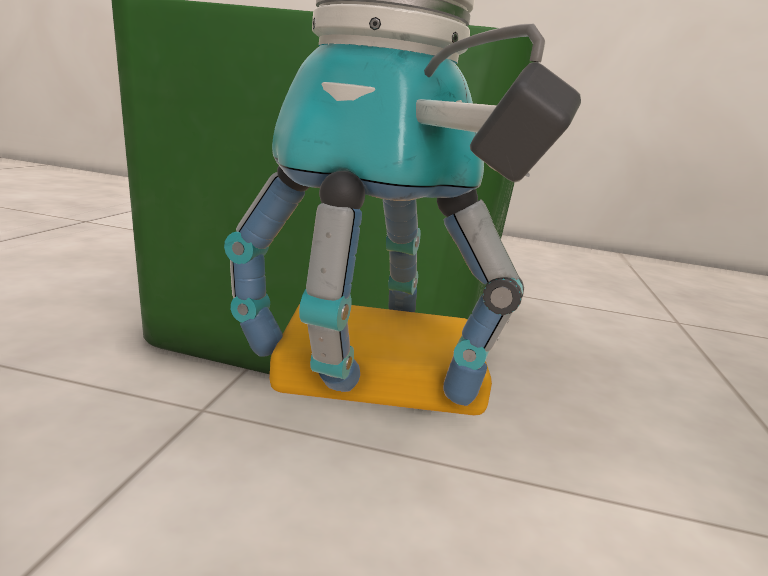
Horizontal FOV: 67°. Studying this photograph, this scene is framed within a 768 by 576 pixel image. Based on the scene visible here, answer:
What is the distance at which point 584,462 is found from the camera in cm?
56.2

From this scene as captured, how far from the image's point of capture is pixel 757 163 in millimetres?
1473

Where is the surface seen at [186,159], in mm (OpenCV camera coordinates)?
(-205, -133, 599)

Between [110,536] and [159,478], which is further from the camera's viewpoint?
[159,478]

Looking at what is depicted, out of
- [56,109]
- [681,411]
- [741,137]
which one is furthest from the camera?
[56,109]

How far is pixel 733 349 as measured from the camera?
3.067 feet

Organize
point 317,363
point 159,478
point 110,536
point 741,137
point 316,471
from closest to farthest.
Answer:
1. point 317,363
2. point 110,536
3. point 159,478
4. point 316,471
5. point 741,137

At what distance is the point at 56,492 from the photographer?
1.433ft

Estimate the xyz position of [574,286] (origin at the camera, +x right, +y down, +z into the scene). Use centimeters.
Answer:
(39.5, -0.3, 119.7)

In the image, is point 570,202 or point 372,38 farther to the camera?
point 570,202

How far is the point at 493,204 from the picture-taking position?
554 mm

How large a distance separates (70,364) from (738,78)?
1581 mm

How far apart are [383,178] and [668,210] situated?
1559 mm

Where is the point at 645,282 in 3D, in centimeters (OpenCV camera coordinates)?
(59.0, -1.2, 130.4)

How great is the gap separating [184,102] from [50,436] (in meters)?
0.337

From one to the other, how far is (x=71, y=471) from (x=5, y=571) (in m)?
0.104

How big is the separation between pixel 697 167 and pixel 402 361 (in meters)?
1.526

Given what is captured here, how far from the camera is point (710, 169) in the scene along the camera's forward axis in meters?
1.499

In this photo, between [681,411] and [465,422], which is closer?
[465,422]

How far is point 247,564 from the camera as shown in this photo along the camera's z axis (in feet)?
1.286

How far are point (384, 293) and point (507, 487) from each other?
21.6 cm

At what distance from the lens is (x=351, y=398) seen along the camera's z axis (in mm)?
258

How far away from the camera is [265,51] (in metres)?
0.542
